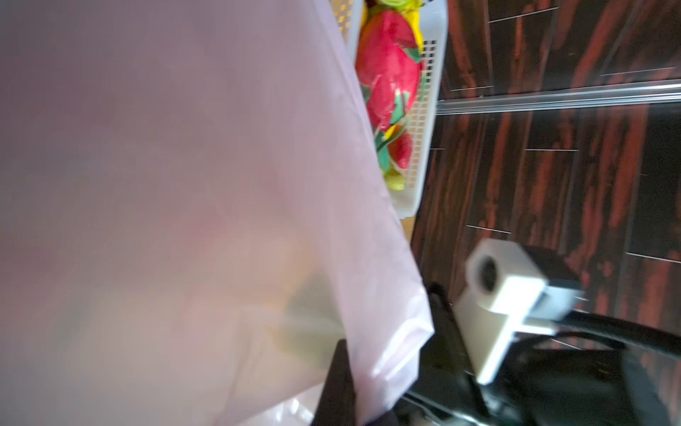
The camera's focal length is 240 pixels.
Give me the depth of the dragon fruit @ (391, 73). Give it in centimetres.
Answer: About 27.5 centimetres.
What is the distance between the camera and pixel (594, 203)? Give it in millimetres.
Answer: About 580 millimetres.
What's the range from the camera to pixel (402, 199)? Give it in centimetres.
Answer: About 43.1 centimetres.
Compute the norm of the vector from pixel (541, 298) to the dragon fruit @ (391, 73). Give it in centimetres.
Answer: About 25.1 centimetres.
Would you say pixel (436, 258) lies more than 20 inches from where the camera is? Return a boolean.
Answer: True
